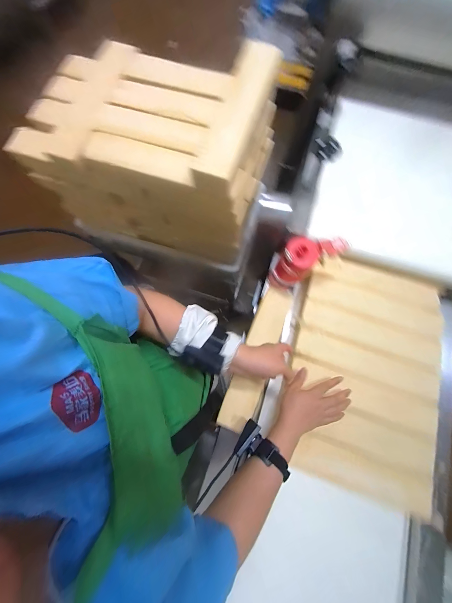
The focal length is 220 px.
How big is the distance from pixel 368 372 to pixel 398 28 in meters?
0.862

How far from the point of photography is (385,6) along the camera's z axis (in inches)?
20.01

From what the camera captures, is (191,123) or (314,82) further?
(314,82)

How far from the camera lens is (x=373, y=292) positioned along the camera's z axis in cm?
58.0

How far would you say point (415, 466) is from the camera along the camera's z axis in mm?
479

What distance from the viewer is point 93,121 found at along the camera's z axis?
50.2cm

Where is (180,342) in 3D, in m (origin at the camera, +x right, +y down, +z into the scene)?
(-0.079, 0.071, 0.384)

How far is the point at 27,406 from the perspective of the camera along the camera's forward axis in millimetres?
174

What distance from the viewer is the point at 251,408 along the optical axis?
1.687ft

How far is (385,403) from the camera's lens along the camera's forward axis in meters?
0.518

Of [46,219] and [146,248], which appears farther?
[46,219]

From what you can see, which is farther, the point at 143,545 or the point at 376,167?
the point at 376,167

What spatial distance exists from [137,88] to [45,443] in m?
0.717

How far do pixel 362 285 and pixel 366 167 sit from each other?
1.275 feet

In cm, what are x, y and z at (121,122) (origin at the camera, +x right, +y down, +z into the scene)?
(-23.7, -41.0, 49.2)

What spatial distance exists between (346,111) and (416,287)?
1.892 ft

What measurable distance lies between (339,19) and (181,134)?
20.95 inches

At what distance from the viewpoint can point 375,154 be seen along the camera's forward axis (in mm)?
659

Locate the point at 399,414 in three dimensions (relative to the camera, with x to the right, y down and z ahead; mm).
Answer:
(397, 257, 500)

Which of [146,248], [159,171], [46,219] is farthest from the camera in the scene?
[46,219]

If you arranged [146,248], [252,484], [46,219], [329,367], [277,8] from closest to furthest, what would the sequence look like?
1. [252,484]
2. [329,367]
3. [146,248]
4. [46,219]
5. [277,8]

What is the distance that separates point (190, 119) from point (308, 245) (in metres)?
0.392

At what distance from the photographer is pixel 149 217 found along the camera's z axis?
0.673 meters
